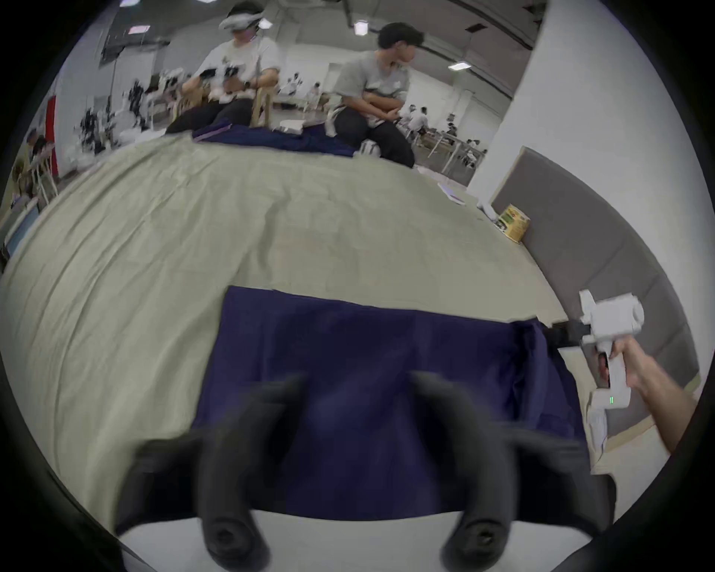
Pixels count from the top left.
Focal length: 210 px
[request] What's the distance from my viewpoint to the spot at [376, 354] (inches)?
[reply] 8 in
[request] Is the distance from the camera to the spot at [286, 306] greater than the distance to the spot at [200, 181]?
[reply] no
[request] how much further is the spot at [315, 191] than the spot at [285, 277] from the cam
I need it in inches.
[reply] 6 in
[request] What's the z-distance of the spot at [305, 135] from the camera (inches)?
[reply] 22 in
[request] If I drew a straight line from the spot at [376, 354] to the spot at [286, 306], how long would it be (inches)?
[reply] 4 in
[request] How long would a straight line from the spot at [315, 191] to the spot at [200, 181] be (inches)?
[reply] 10 in
